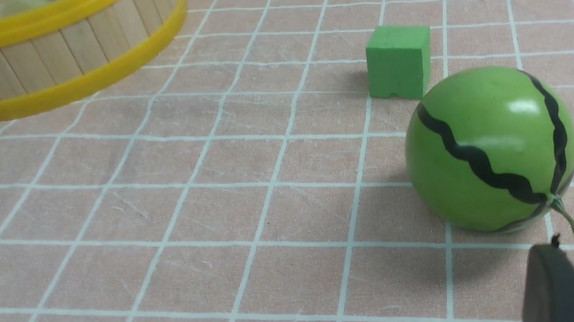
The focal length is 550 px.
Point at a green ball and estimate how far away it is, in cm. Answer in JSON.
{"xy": [492, 142], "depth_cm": 22.8}
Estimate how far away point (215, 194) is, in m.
0.313
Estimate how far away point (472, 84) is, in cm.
24.1
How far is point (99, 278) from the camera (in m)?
0.279
